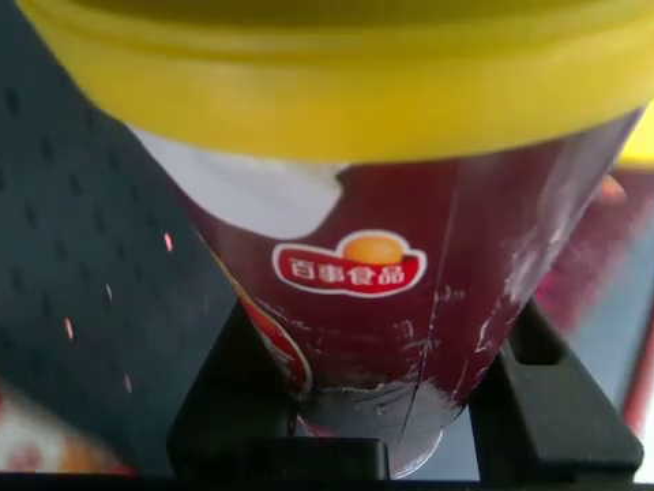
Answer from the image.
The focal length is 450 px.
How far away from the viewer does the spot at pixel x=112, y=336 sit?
Roughly 29.5 cm.

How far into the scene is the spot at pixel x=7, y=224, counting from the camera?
22.0 cm from the camera.

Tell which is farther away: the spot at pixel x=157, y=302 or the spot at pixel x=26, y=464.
The more distant is the spot at pixel x=157, y=302.

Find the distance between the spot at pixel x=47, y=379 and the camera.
Around 26.9 cm.

